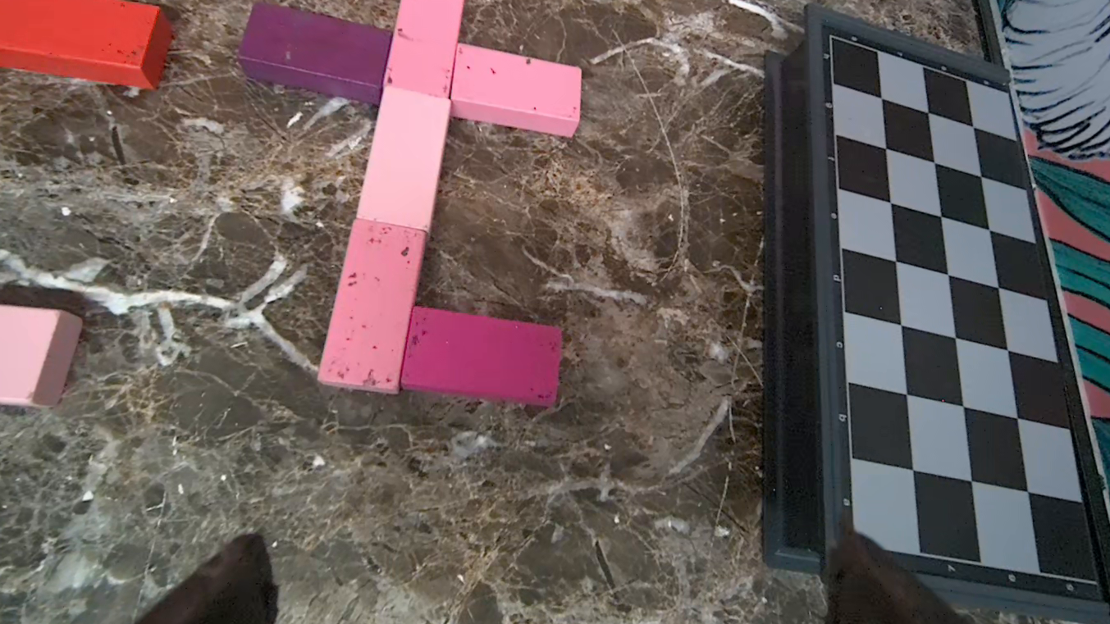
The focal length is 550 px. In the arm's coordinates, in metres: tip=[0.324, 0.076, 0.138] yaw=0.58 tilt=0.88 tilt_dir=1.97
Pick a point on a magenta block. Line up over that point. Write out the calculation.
Magenta block: pixel (468, 356)
Where the gripper would land: (478, 523)
Error right in the picture ~ -0.008 m
Error up in the picture ~ 0.055 m
Picture right, in the arm's axes = (cos(yaw), sin(yaw)) = (cos(0.58), sin(0.58)) = (0.836, 0.548)
Picture up, in the arm's axes = (-sin(yaw), cos(yaw)) = (-0.548, 0.836)
Move = error right * picture right + error up * picture up = -0.008 * (0.836, 0.548) + 0.055 * (-0.548, 0.836) = (-0.037, 0.042) m
Target = tip + move = (0.324, 0.076) + (-0.037, 0.042) = (0.287, 0.118) m
Length of the move = sqrt((-0.037)**2 + 0.042**2) = 0.056 m
Lined up before the move (within 0.02 m)? 0.056 >= 0.02, so no
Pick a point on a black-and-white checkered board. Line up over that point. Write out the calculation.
Black-and-white checkered board: pixel (966, 492)
Where the gripper would land: (478, 523)
Error right in the picture ~ 0.191 m
Error up in the picture ~ 0.011 m
Picture right, in the arm's axes = (cos(yaw), sin(yaw)) = (cos(0.58), sin(0.58)) = (0.836, 0.548)
Picture up, in the arm's axes = (-sin(yaw), cos(yaw)) = (-0.548, 0.836)
Move = error right * picture right + error up * picture up = 0.191 * (0.836, 0.548) + 0.011 * (-0.548, 0.836) = (0.154, 0.114) m
Target = tip + move = (0.324, 0.076) + (0.154, 0.114) = (0.478, 0.190) m
Length of the move = sqrt(0.154**2 + 0.114**2) = 0.192 m
Lined up before the move (within 0.02 m)? 0.192 >= 0.02, so no
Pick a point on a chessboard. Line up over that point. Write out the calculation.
Chessboard: pixel (927, 434)
Where the gripper would land: (478, 523)
Error right in the picture ~ 0.178 m
Error up in the picture ~ 0.032 m
Picture right, in the arm's axes = (cos(yaw), sin(yaw)) = (cos(0.58), sin(0.58)) = (0.836, 0.548)
Picture up, in the arm's axes = (-sin(yaw), cos(yaw)) = (-0.548, 0.836)
Move = error right * picture right + error up * picture up = 0.178 * (0.836, 0.548) + 0.032 * (-0.548, 0.836) = (0.131, 0.124) m
Target = tip + move = (0.324, 0.076) + (0.131, 0.124) = (0.455, 0.200) m
Length of the move = sqrt(0.131**2 + 0.124**2) = 0.180 m
Lined up before the move (within 0.02 m)? 0.180 >= 0.02, so no
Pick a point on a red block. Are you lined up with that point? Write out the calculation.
Red block: pixel (47, 31)
Where the gripper would land: (478, 523)
Error right in the picture ~ -0.179 m
Error up in the picture ~ 0.164 m
Picture right, in the arm's axes = (cos(yaw), sin(yaw)) = (cos(0.58), sin(0.58)) = (0.836, 0.548)
Picture up, in the arm's axes = (-sin(yaw), cos(yaw)) = (-0.548, 0.836)
Move = error right * picture right + error up * picture up = -0.179 * (0.836, 0.548) + 0.164 * (-0.548, 0.836) = (-0.240, 0.039) m
Target = tip + move = (0.324, 0.076) + (-0.240, 0.039) = (0.084, 0.115) m
Length of the move = sqrt((-0.240)**2 + 0.039**2) = 0.243 m
Lined up (within 0.02 m)? 0.243 >= 0.02, so no
